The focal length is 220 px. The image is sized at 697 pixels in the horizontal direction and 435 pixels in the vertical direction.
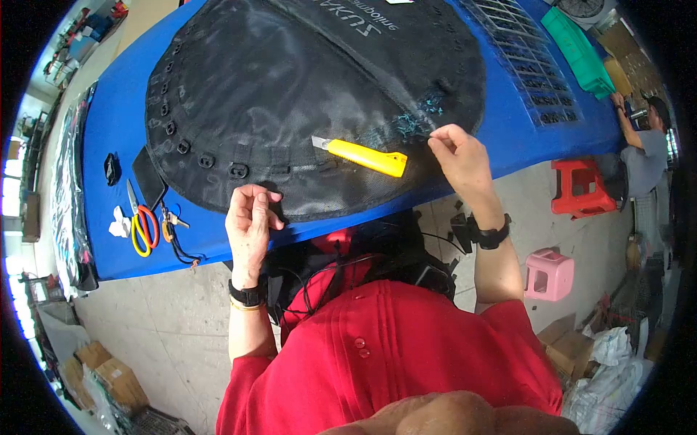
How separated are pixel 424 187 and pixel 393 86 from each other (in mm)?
206

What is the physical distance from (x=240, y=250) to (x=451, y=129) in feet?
1.194

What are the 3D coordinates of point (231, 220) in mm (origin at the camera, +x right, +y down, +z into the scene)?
(-164, 13, 290)

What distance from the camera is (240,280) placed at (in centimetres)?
30.8

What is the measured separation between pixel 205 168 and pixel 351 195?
28.3 centimetres

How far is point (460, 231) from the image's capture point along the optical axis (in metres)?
0.328

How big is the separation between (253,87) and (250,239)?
12.43 inches

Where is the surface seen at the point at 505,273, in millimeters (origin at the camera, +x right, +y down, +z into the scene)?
(255, 98, 282)

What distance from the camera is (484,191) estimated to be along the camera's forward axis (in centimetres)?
26.4

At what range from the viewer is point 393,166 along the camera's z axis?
0.354 meters

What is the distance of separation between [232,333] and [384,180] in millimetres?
383

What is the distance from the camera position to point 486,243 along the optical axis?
0.967ft

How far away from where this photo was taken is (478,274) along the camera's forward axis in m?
0.340

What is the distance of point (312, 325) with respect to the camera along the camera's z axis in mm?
237

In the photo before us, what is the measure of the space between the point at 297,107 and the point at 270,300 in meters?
0.355

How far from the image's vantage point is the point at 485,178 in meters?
0.263

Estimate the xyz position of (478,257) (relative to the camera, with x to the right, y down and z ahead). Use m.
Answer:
(0.230, 0.079, 0.333)

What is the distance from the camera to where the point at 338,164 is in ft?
1.200
